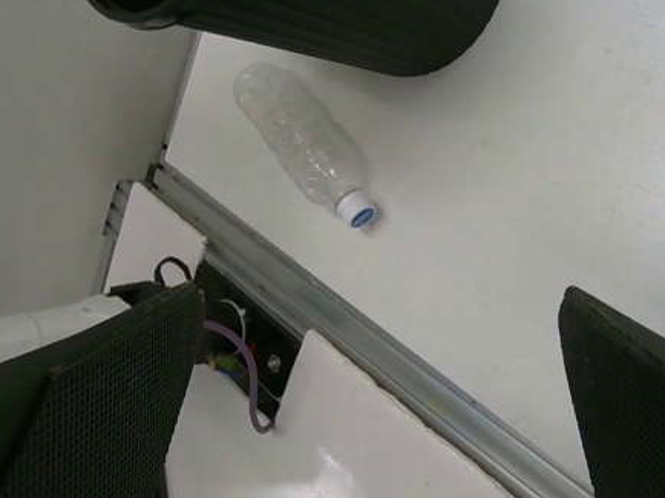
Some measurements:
To be in line with the bottle seen at (317,152), the fingertips should slide 8 centimeters to the left.
Along the tool axis, the bottle seen at (317,152) sits beyond the tool tip by 34 centimeters.
